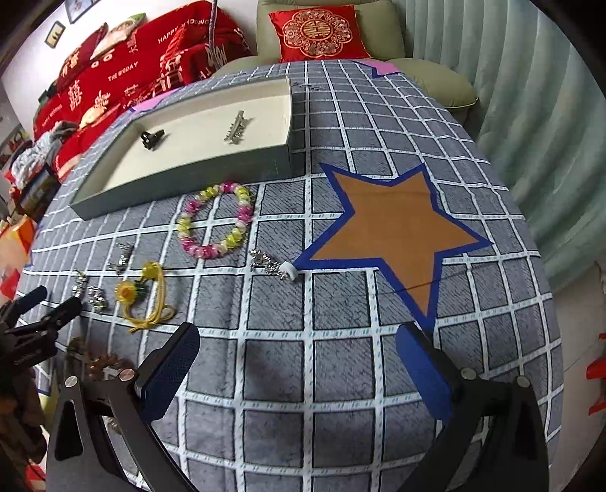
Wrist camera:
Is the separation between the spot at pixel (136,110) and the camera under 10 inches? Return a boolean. False
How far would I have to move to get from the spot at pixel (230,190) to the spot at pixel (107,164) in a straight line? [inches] Approx. 10.1 inches.
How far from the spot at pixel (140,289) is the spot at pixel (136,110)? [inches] Approx. 23.4 inches.
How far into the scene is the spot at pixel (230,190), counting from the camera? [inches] Approx. 7.4 inches.
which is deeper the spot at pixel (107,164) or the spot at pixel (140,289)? The spot at pixel (107,164).
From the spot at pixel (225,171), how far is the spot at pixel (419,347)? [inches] Approx. 7.3 inches.
